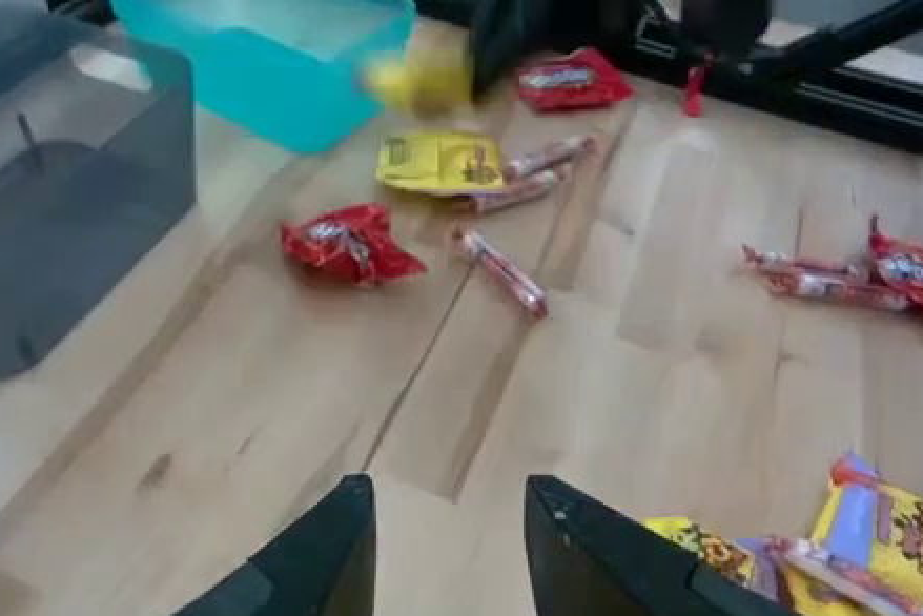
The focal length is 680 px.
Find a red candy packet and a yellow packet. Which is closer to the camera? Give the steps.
Red candy packet: pixel (345, 244), depth: about 37.0 cm
Yellow packet: pixel (442, 165), depth: about 44.2 cm
Comparison: 37.0 < 44.2
Closer: red candy packet
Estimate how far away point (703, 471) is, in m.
0.326
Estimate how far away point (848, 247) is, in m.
0.438
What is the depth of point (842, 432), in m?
0.346
